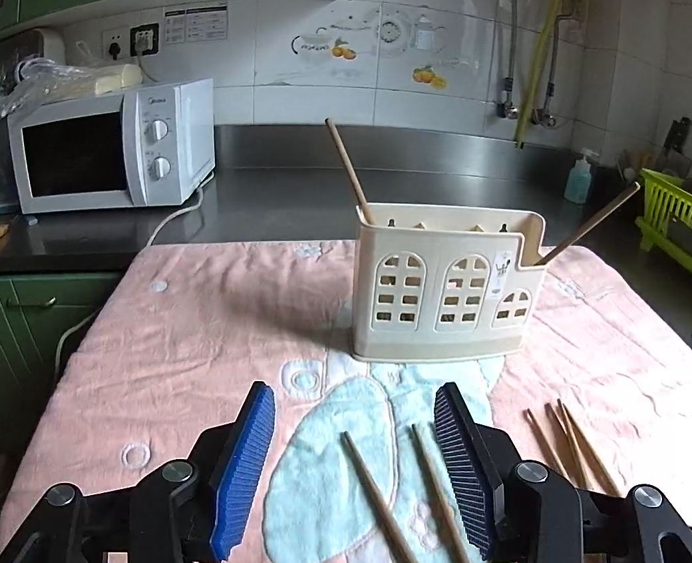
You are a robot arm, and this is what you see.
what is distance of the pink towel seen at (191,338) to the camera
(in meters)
0.415 meters
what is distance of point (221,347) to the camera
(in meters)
0.406 meters
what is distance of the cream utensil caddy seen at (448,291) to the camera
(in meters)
0.368 meters
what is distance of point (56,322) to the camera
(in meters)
0.668 meters
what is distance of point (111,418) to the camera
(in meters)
0.306 meters
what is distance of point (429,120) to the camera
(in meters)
1.090 meters
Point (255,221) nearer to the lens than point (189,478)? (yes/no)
no
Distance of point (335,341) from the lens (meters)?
0.430 meters
